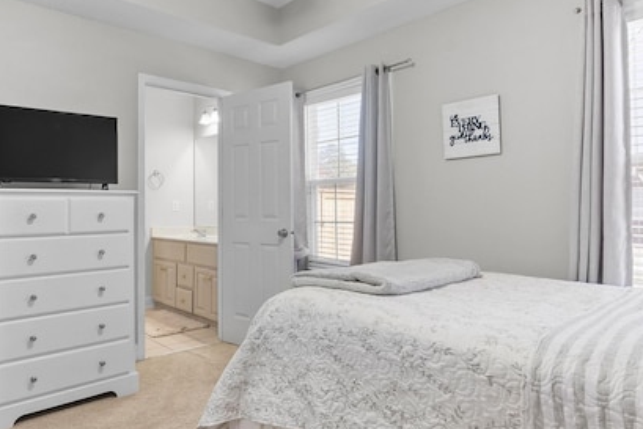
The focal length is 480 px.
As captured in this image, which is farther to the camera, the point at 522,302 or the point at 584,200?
the point at 584,200

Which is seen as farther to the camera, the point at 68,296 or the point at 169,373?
the point at 169,373

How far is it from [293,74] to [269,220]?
5.07 feet

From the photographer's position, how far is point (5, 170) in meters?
2.54

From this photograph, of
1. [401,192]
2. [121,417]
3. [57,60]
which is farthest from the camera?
[401,192]

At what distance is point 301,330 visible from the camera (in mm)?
1738

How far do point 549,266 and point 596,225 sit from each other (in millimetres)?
384

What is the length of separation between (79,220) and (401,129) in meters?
2.26

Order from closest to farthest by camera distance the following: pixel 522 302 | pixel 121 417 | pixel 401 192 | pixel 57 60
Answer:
pixel 522 302 → pixel 121 417 → pixel 57 60 → pixel 401 192

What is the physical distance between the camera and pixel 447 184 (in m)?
3.29

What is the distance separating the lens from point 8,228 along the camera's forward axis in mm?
2273

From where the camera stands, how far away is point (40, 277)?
7.84ft

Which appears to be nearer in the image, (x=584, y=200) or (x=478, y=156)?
(x=584, y=200)

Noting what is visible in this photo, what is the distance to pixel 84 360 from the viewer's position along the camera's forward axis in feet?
8.39

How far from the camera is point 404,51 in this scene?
3.47 meters

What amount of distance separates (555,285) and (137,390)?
2.31 m

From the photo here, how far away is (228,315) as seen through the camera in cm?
385

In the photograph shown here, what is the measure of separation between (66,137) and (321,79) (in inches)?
83.4

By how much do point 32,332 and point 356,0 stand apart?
2.81m

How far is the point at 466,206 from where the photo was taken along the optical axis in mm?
3192

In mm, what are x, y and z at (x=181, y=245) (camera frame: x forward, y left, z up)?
(4811, 1455, -321)

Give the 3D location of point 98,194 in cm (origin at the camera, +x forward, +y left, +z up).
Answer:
(261, 128, 12)

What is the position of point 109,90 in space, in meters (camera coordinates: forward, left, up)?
(3.21, 1.50, 0.88)
